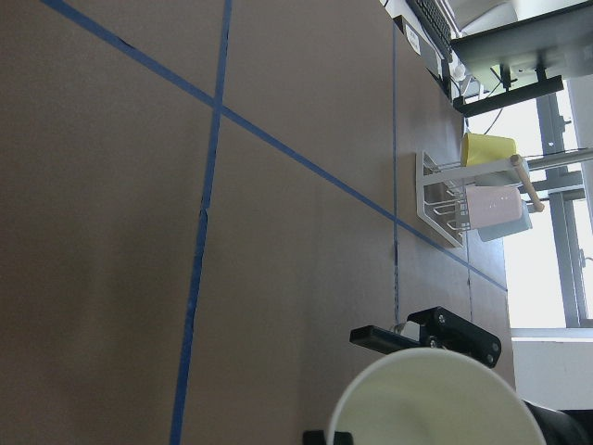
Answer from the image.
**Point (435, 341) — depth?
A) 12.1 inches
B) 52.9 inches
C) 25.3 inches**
A

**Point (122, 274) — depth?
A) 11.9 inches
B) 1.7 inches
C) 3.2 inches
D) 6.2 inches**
A

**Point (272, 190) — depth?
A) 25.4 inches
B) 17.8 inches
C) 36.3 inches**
B

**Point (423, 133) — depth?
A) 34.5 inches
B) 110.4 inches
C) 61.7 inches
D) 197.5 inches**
A

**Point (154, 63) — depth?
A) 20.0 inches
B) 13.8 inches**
B

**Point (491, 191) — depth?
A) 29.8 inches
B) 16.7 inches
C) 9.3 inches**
A

